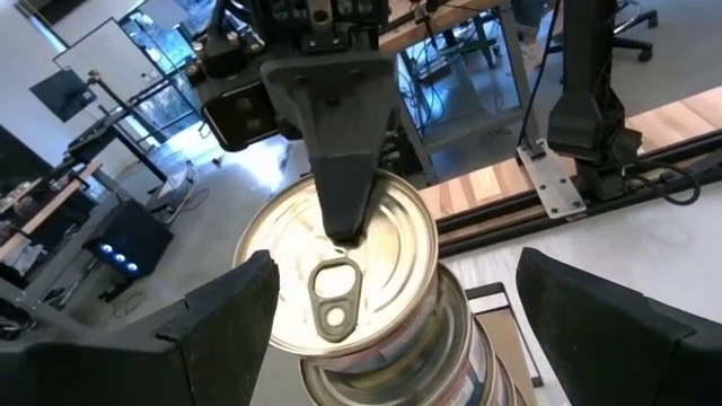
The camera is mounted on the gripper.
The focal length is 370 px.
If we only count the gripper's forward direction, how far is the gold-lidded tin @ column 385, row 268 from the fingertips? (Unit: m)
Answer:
0.023 metres
